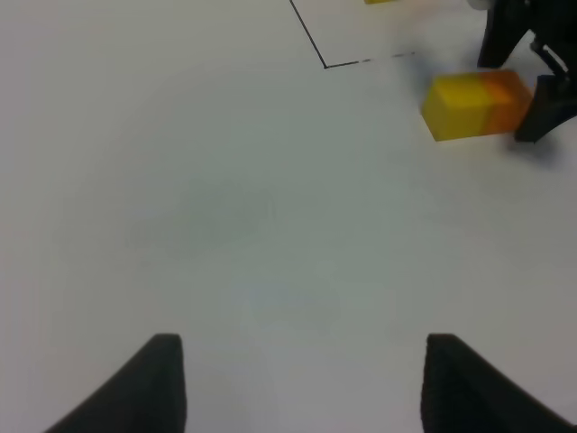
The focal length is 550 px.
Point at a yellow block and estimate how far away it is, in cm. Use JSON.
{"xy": [485, 103], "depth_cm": 45.4}
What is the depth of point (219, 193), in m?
0.430
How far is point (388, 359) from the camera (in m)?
0.348
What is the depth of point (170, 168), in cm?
44.5
